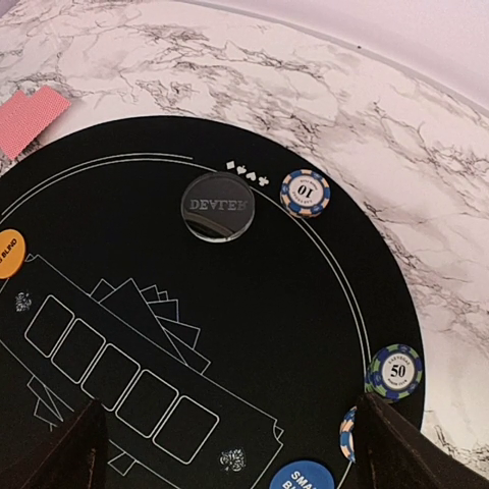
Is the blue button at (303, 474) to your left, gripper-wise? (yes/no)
No.

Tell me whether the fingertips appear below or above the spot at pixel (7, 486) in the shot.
Above.

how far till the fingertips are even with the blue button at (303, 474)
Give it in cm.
Approximately 5.6 cm.

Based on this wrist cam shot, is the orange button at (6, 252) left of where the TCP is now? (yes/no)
Yes.

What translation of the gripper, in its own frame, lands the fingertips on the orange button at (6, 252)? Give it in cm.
Left 21.0 cm, down 4.7 cm, forward 19.5 cm.

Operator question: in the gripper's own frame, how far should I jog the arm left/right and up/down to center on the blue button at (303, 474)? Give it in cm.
Right 5.4 cm, down 15.7 cm.

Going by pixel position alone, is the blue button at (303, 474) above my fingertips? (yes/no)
No.

